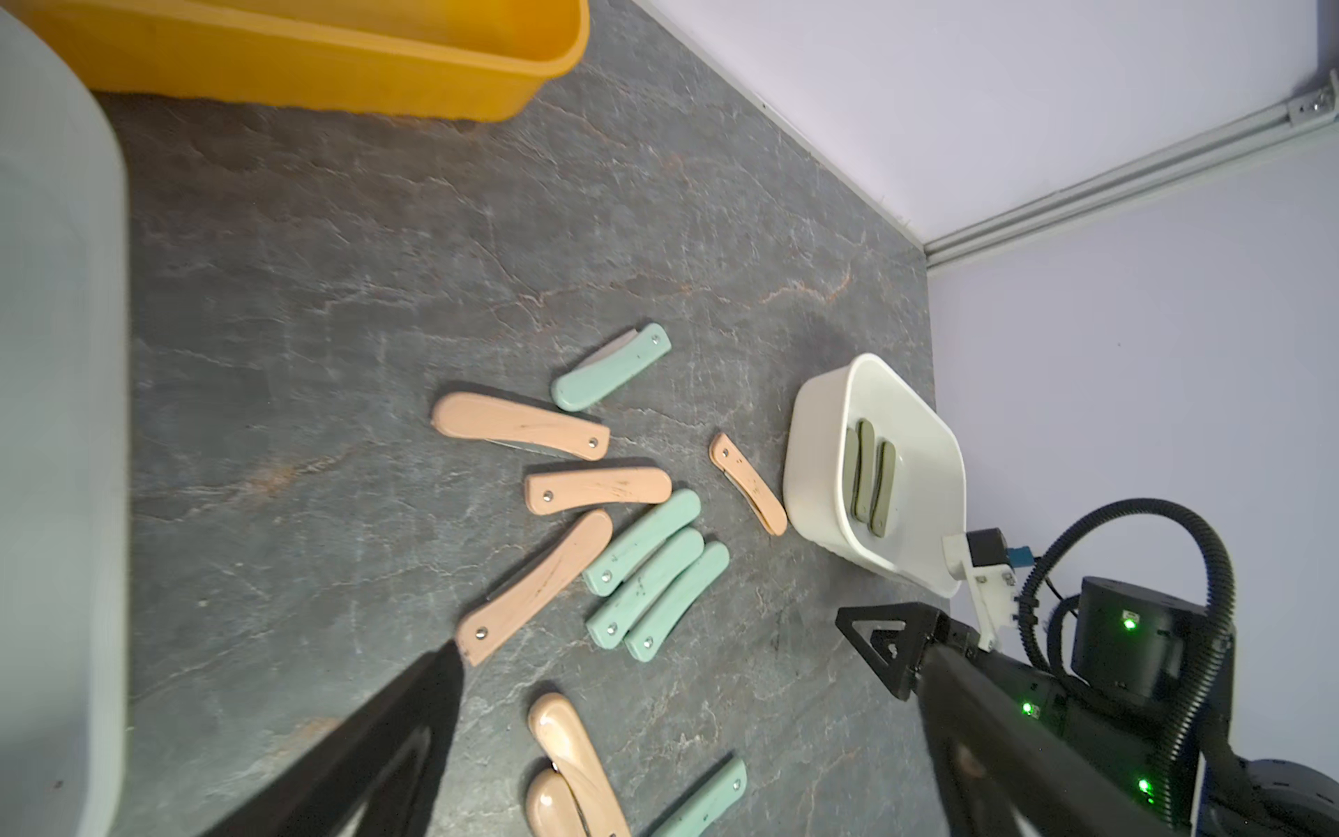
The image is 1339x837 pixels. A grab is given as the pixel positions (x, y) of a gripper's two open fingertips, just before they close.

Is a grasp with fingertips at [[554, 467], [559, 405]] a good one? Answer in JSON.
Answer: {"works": false, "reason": "blocked"}

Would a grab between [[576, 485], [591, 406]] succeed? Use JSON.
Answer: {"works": false, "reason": "blocked"}

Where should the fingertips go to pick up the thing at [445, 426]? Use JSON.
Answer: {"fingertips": [[495, 469], [516, 384]]}

